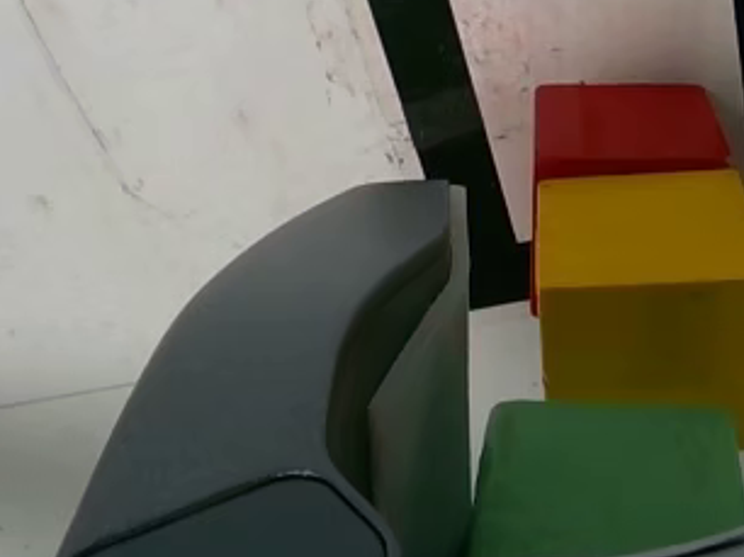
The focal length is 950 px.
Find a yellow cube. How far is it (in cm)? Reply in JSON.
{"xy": [650, 261], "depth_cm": 15.4}
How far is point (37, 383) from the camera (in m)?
0.287
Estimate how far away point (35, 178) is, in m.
0.246
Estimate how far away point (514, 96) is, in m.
0.224
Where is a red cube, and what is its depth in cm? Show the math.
Location: (596, 130)
Edge pixels: (536, 160), (728, 160)
Apparent size = 728 - 536 = 192 px
Physical size ~ 3.6 cm
Depth = focal length * physical size / apparent size = 950 * 3.6 / 192 = 17.8 cm
